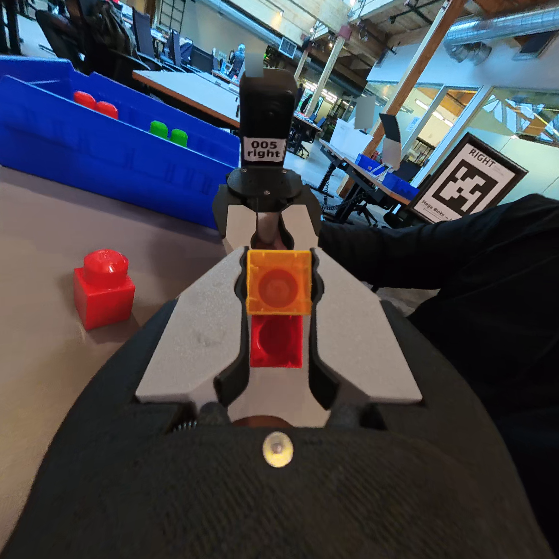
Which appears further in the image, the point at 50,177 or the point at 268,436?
the point at 50,177

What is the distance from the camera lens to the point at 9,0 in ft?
8.65

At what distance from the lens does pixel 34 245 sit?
0.769ft

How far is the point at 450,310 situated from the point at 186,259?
0.39m

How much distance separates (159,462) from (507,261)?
1.485 ft

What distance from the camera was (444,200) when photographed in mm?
926

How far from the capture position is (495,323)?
33.0cm

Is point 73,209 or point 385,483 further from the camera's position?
point 73,209

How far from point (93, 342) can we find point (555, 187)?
15.528ft

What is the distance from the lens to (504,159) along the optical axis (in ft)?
2.78

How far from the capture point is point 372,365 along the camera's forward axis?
7.1cm

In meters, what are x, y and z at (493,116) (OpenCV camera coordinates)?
(3.366, -2.579, 3.904)

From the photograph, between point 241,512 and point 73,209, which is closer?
point 241,512

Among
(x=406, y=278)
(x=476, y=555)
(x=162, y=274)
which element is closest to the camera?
(x=476, y=555)

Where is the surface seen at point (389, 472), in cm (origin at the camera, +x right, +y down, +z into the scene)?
(2.0, 3.5, 4.8)

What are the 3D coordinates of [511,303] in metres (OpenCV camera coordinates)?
(0.293, 0.029, 0.322)

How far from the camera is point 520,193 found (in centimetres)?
330.0

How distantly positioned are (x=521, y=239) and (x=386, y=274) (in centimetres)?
17.8

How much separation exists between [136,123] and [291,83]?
1.281 ft

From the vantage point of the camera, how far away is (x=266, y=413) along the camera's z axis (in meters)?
0.21

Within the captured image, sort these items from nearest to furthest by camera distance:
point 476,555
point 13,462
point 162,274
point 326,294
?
point 476,555 → point 326,294 → point 13,462 → point 162,274

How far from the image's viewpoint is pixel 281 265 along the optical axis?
0.403 feet

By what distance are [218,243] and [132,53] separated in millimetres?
2199
